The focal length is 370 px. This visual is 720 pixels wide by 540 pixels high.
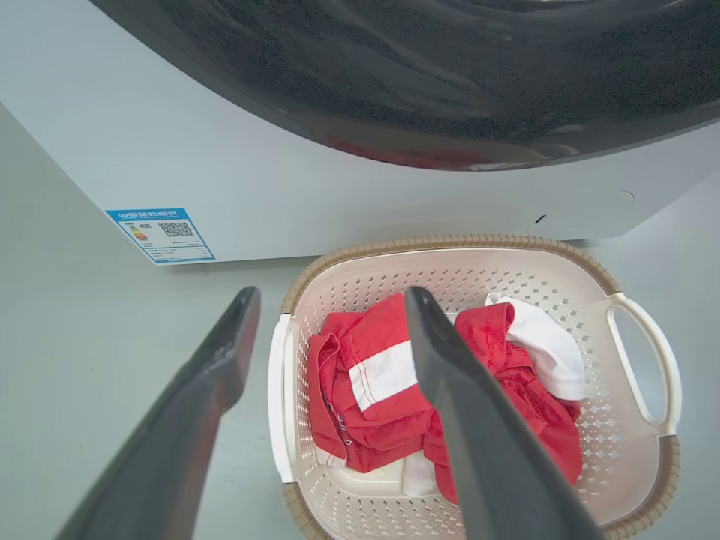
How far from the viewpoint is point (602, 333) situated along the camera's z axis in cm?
30.4

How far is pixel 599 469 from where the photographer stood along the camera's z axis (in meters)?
0.28

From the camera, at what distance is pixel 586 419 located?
0.30m

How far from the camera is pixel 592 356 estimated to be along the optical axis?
12.23 inches

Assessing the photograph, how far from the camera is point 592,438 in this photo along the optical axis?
29.4cm
